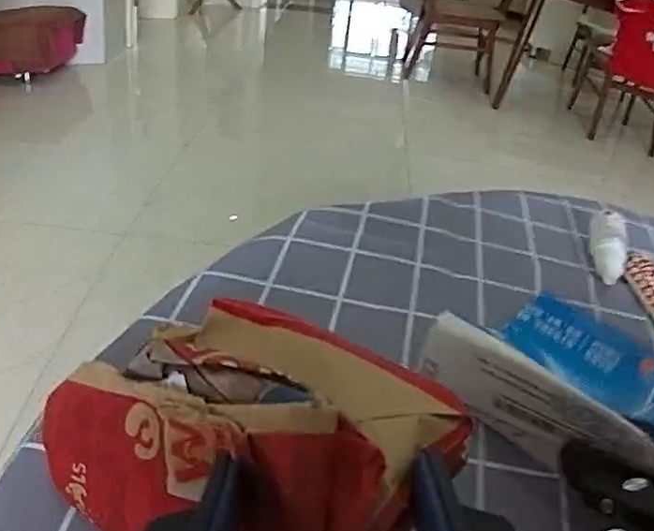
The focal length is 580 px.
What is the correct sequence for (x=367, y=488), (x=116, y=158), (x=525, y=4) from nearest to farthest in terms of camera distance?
(x=367, y=488), (x=116, y=158), (x=525, y=4)

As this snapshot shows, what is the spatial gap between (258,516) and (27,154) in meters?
2.14

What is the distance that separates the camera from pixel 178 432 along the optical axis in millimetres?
118

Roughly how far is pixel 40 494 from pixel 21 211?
1661 millimetres

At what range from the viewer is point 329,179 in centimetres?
188.3

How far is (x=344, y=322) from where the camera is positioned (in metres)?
0.24

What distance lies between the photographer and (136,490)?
12.8cm

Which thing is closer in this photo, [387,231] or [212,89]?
[387,231]

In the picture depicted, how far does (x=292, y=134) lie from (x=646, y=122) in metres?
2.19

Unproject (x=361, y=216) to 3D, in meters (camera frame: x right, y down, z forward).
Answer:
(0.019, -0.027, 0.314)

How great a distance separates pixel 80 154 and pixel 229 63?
1.20 m

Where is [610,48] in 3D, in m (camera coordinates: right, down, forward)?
(1.325, -1.055, 2.353)

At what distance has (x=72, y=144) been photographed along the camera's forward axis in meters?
1.96

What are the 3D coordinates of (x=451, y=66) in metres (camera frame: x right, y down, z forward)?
(0.729, -1.193, 3.226)

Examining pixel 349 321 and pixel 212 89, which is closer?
pixel 349 321

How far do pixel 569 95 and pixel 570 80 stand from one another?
0.40 m

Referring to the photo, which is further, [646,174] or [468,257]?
[646,174]

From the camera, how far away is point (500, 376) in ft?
0.62

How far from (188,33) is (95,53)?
81.5 centimetres

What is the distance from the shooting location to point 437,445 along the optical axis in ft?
0.38

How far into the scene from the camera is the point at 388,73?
292.5 centimetres

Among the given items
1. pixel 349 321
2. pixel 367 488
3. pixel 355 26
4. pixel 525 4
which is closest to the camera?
pixel 367 488

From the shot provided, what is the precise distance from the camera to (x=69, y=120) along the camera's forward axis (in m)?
2.14
